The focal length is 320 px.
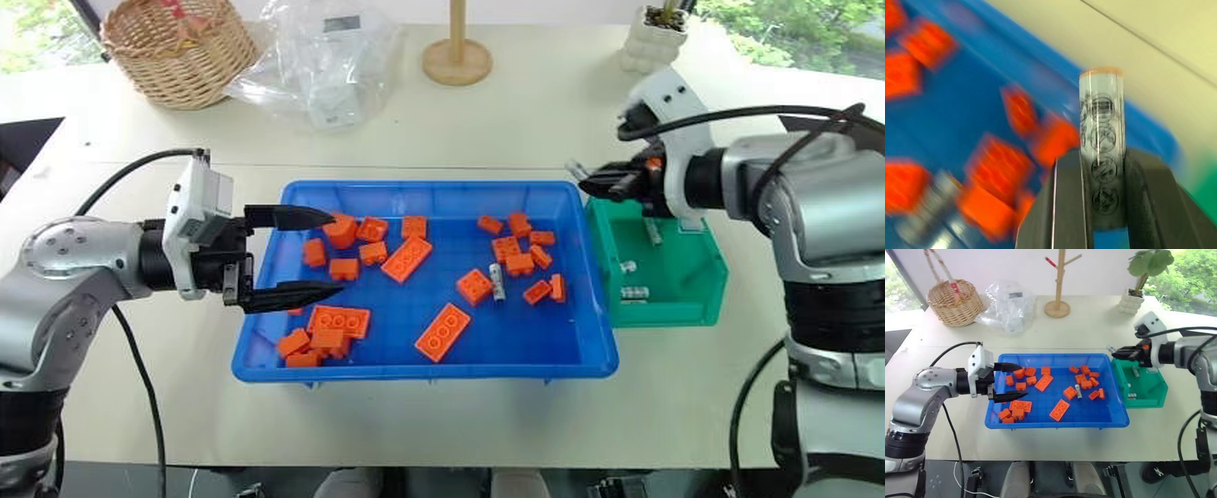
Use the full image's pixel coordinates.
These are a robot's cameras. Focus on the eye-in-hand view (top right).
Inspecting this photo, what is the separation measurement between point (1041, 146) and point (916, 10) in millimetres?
154

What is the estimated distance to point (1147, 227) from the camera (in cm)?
6.6

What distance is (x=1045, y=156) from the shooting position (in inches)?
8.18

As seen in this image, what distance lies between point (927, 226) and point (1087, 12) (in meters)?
0.206

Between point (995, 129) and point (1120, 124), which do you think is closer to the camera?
point (1120, 124)

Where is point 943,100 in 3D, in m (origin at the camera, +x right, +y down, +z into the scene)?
(-0.077, -0.017, 0.233)

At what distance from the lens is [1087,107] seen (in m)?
0.095

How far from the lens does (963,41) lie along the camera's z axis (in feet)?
0.812

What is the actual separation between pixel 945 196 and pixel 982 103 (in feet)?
0.224

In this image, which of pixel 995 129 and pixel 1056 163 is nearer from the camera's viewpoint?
pixel 1056 163

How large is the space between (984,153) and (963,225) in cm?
4.8

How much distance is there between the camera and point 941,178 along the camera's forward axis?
0.211 meters

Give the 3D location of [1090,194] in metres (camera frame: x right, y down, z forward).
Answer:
(0.011, 0.019, 0.087)

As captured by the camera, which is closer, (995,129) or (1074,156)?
(1074,156)

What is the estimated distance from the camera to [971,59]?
24.2cm

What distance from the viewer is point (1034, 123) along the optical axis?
0.714 feet

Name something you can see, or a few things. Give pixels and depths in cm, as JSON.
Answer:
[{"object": "battery", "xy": [1102, 143], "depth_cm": 8.9}]

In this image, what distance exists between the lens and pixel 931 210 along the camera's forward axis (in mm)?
204
